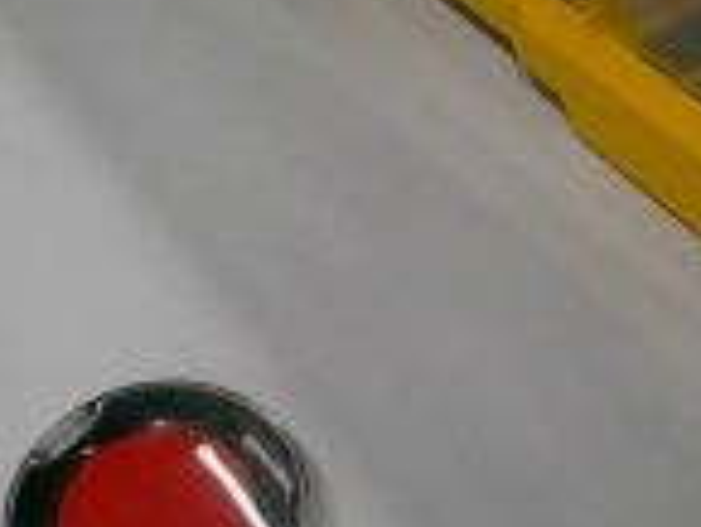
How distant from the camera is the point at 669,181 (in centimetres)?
27.2

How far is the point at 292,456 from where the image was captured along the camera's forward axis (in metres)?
0.222

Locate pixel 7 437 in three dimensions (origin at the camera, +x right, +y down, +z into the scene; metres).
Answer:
(-0.076, 0.039, 0.232)

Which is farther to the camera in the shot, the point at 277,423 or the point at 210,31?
the point at 210,31

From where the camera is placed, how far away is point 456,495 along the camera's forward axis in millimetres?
222

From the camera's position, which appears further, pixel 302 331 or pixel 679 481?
pixel 302 331

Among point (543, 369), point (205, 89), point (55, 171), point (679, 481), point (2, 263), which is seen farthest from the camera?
point (205, 89)

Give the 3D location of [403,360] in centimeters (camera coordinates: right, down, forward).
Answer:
(1.3, 2.3, 24.6)

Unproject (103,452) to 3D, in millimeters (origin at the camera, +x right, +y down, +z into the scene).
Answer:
(-52, 40, 223)

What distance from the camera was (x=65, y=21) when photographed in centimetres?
33.1

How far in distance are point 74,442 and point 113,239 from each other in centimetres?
6.5

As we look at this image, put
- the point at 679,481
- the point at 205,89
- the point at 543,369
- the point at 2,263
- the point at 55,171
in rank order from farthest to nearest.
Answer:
the point at 205,89 > the point at 55,171 > the point at 2,263 > the point at 543,369 > the point at 679,481

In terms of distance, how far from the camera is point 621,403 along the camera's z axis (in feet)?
0.777

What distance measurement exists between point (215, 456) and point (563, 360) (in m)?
0.084

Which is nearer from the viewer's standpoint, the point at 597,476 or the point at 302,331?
the point at 597,476

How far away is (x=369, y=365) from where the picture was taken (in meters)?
0.245

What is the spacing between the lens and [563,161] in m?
0.291

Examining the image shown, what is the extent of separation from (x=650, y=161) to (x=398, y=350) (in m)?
0.087

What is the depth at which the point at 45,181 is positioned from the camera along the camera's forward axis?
28.6 centimetres

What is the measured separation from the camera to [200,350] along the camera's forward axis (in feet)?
0.814

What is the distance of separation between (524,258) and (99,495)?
11.9 cm

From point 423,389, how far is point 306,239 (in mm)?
54

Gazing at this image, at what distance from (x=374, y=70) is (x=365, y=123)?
24 millimetres
